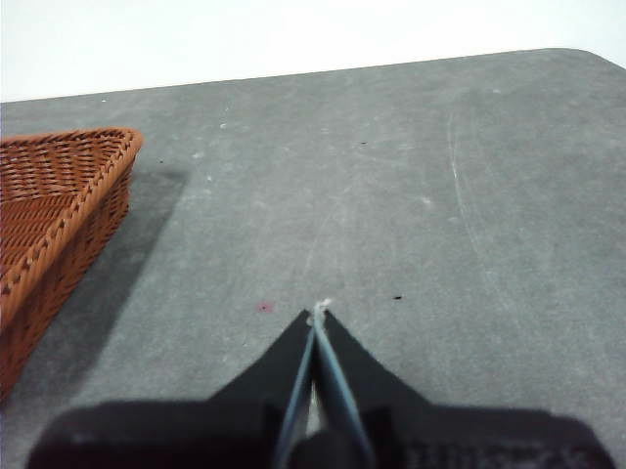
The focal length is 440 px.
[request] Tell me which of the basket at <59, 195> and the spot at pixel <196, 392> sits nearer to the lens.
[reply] That would be the spot at pixel <196, 392>.
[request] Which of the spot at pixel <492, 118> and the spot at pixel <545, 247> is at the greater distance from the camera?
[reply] The spot at pixel <492, 118>.
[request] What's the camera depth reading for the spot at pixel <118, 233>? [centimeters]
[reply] Approximately 37.9 centimeters.
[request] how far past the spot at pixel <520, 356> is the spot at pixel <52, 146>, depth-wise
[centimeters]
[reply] 15.0 centimeters behind.
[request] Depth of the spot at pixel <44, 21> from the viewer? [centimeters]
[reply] 65.1 centimeters, roughly.
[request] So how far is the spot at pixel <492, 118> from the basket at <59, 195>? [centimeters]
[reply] About 46.1 centimeters apart.
